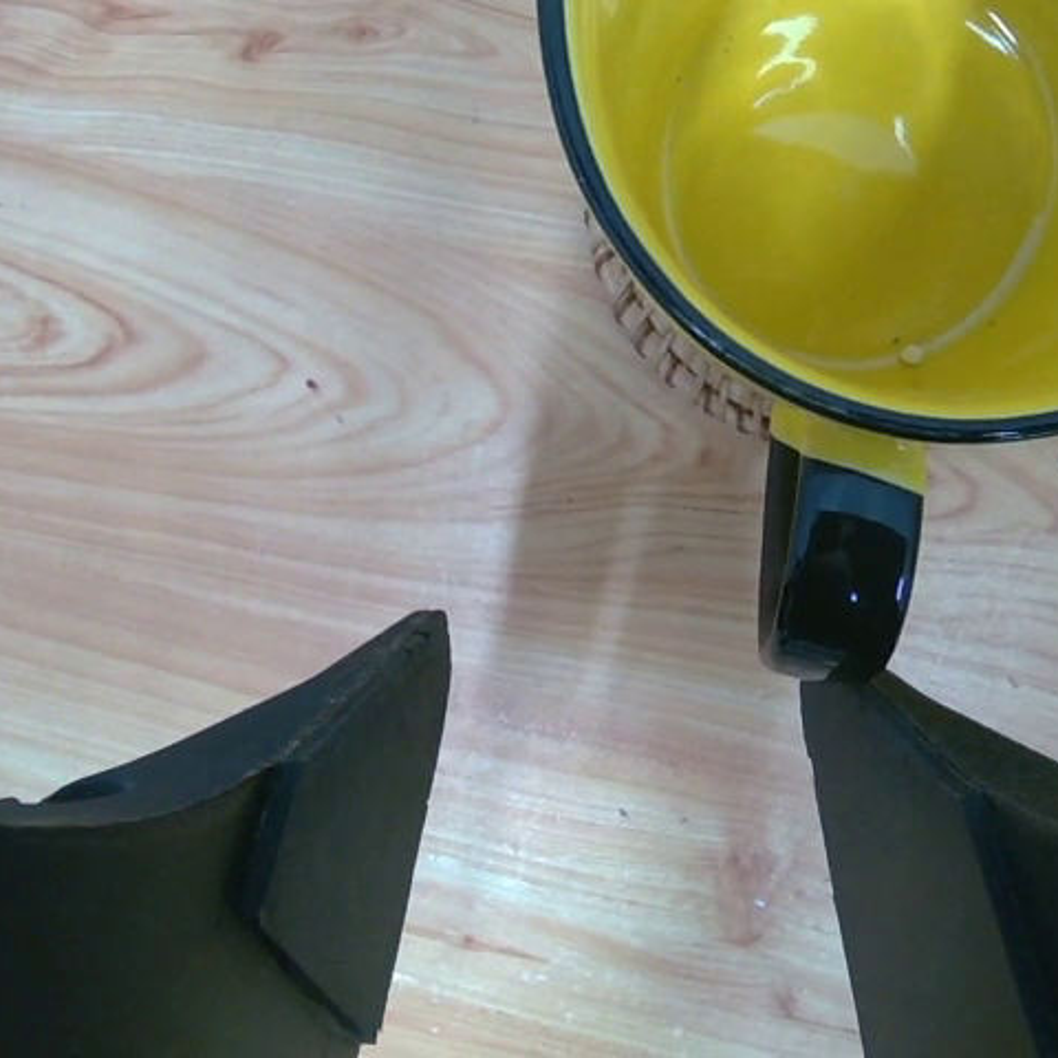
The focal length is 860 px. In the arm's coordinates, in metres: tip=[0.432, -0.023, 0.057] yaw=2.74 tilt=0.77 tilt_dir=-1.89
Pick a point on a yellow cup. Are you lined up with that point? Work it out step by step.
Yellow cup: pixel (948, 221)
Where the gripper would land if lowered straight down: (638, 603)
Error right in the picture ≈ 0.060 m
Error up in the picture ≈ 0.079 m
Picture right, in the arm's axes = (cos(yaw), sin(yaw)) = (cos(2.74), sin(2.74)) = (-0.920, 0.391)
Picture up, in the arm's axes = (-sin(yaw), cos(yaw)) = (-0.391, -0.920)
Move = error right × picture right + error up × picture up = 0.060 × (-0.920, 0.391) + 0.079 × (-0.391, -0.920) = (-0.086, -0.049) m
New position = tip + move = (0.432, -0.023) + (-0.086, -0.049) = (0.346, -0.072) m
Distance to move = √((-0.086)² + (-0.049)²) = 0.099 m
Lined up (within 0.02 m)? 0.099 ≥ 0.02, so no
